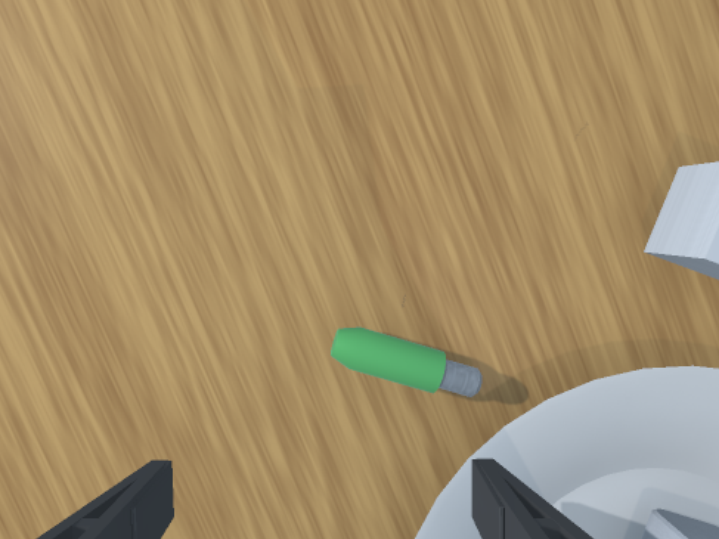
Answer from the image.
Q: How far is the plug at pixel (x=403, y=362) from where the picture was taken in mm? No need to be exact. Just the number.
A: 181
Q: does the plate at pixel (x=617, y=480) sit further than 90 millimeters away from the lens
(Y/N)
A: Y.
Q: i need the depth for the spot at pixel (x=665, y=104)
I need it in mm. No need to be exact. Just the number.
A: 194
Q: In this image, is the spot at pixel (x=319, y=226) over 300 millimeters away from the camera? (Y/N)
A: N.
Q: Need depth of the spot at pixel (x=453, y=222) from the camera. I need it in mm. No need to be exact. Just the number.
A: 192
